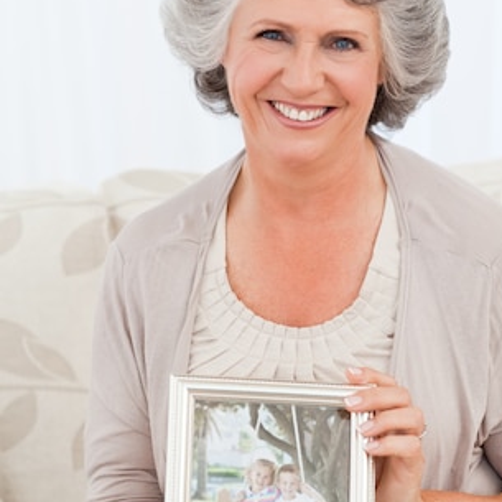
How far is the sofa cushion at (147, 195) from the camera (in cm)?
241.2
